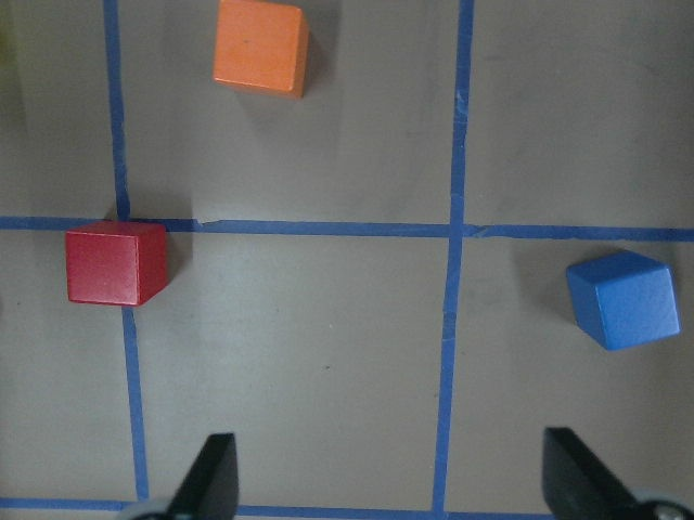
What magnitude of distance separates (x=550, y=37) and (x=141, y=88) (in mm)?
285

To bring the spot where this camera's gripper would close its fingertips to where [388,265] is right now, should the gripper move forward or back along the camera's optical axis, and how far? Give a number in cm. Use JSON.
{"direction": "forward", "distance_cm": 21.6}

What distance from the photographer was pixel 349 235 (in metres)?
0.371

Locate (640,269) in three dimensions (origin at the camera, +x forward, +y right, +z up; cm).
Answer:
(33.0, 18.9, -0.8)

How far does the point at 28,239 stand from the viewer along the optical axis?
37.6 centimetres

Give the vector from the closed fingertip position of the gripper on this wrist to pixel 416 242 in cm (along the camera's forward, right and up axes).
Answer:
(21.2, 3.6, 7.1)

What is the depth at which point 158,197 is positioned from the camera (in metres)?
0.368

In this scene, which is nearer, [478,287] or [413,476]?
[478,287]

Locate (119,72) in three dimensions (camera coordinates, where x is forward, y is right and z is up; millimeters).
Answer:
(350, -164, 129)

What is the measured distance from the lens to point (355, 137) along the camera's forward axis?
0.357m

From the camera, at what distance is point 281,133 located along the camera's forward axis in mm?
357

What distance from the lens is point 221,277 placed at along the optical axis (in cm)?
38.0

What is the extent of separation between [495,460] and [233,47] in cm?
36.3

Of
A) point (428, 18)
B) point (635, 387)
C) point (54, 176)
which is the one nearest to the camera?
point (428, 18)

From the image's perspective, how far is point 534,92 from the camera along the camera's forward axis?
13.73 inches

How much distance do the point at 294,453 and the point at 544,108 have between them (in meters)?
0.326

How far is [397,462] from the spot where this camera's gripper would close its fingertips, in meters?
0.273

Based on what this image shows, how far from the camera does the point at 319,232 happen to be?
0.371 m

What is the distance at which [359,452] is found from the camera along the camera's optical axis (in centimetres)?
40.7

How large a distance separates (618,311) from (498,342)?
0.297ft

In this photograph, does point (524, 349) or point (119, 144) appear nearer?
point (119, 144)

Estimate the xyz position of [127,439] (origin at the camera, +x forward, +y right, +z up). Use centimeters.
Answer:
(40.8, -18.4, -14.9)

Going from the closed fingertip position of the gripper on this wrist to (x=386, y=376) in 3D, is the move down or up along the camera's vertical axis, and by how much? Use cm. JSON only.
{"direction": "down", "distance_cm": 3.4}

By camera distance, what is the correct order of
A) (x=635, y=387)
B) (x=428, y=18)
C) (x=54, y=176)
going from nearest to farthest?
1. (x=428, y=18)
2. (x=54, y=176)
3. (x=635, y=387)

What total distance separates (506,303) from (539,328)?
0.107ft

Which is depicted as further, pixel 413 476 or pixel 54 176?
pixel 413 476

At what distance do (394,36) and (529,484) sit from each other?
14.36 inches
